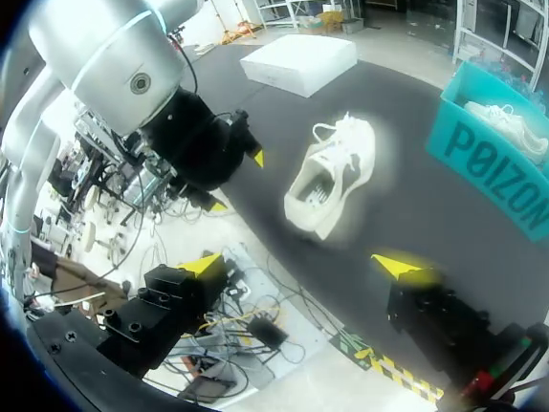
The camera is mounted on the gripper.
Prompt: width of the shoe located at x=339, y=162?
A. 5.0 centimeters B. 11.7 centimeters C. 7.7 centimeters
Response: B

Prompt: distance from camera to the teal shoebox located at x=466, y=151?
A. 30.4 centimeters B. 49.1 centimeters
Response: A

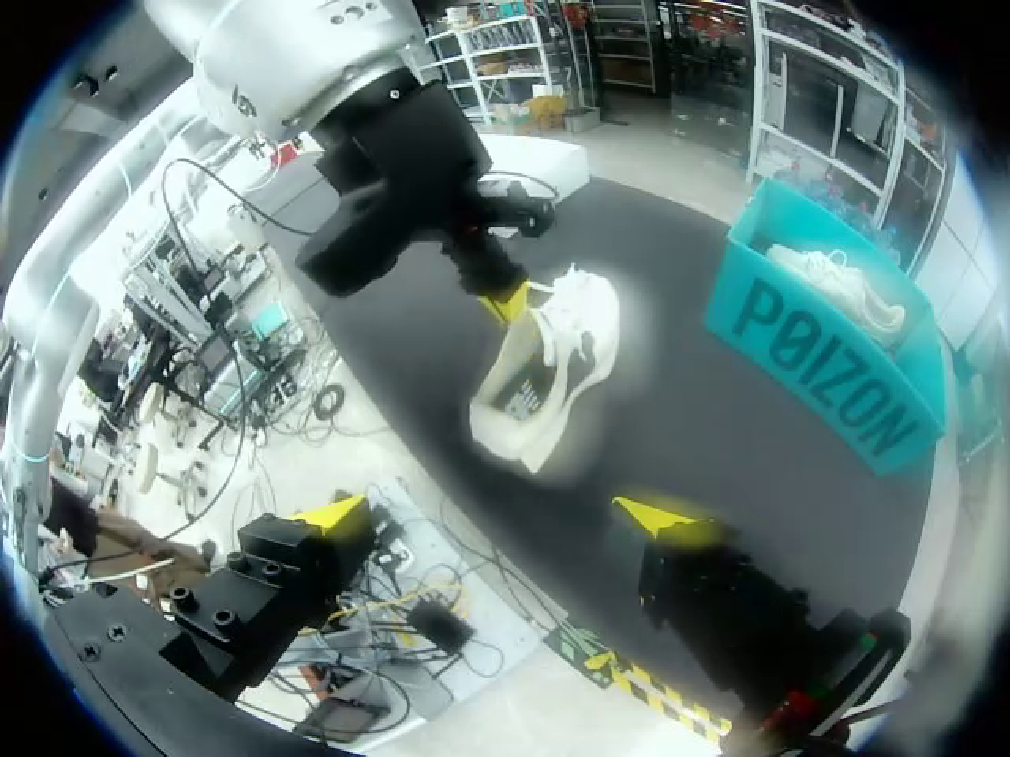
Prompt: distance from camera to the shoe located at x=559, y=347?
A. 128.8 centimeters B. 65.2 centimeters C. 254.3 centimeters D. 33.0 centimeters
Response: D

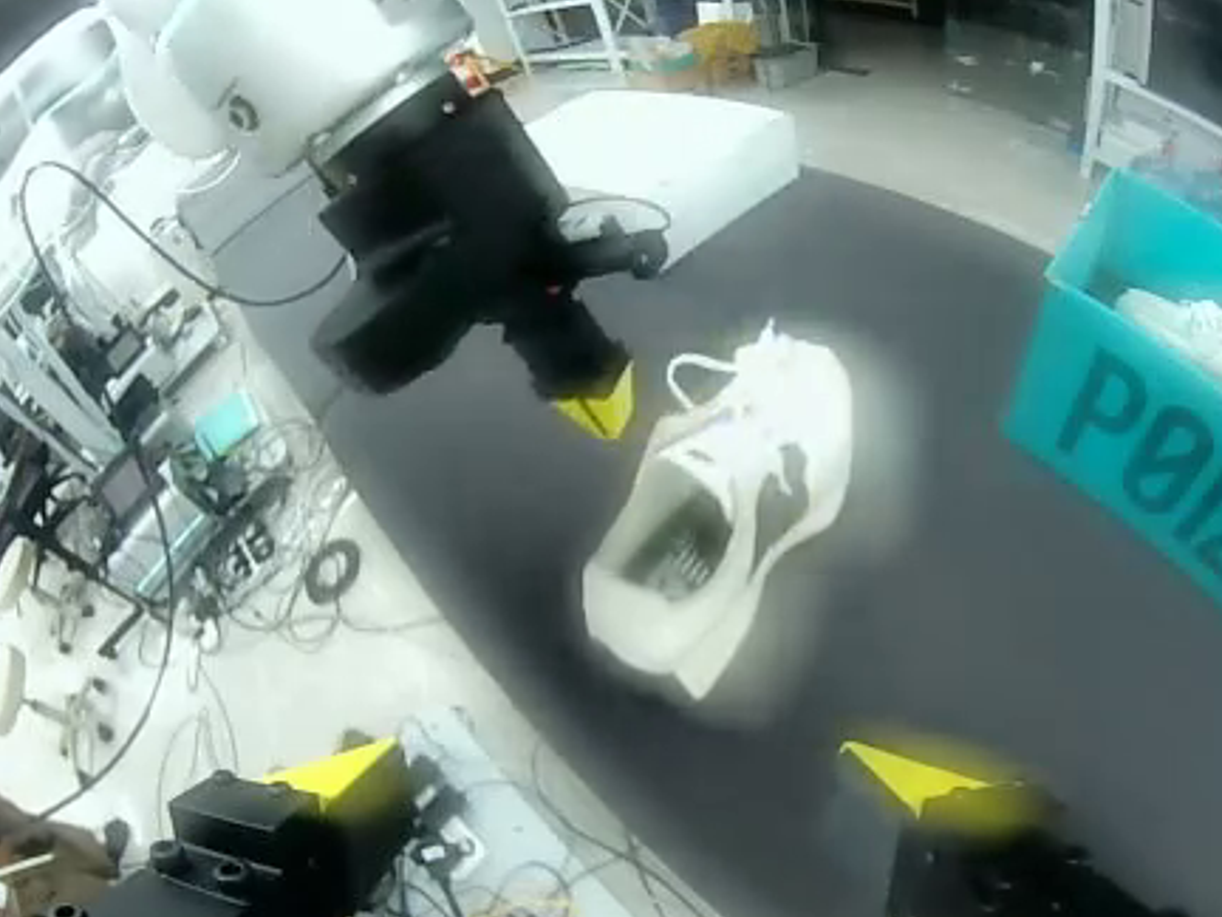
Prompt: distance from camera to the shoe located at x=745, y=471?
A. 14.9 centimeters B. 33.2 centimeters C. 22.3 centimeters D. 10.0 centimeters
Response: B

